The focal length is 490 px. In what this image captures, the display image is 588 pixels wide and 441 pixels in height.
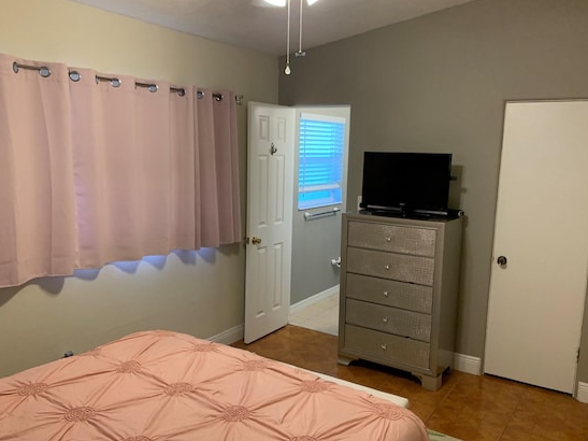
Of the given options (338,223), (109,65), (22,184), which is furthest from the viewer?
(338,223)

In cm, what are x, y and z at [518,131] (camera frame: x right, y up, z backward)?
(158, 62, -348)

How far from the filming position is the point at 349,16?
3.57 meters

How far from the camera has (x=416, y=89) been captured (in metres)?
3.83

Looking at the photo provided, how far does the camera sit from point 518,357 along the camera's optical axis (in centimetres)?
361

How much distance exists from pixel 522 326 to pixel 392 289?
3.25 feet

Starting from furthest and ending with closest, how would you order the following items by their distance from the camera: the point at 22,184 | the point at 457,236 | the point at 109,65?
1. the point at 457,236
2. the point at 109,65
3. the point at 22,184

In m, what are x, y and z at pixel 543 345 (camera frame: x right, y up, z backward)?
(1.79, -0.90, -3.51)

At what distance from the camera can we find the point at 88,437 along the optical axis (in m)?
1.69

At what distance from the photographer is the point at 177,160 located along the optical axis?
3410 mm

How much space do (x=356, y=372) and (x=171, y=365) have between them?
191 centimetres

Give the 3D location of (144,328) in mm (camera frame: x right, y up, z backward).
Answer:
(-1052, -761, -3464)

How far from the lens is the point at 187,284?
3.76 meters

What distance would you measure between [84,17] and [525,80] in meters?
2.85

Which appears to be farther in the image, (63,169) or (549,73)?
(549,73)

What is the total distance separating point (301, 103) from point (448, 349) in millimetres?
2385

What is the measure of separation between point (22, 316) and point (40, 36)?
152 cm

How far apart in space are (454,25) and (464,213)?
54.4 inches

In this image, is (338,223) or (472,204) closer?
(472,204)

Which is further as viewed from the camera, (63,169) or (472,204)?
(472,204)

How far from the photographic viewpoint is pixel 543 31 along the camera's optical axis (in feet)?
10.9

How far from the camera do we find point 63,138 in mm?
2698

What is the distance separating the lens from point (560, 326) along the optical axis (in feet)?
11.3
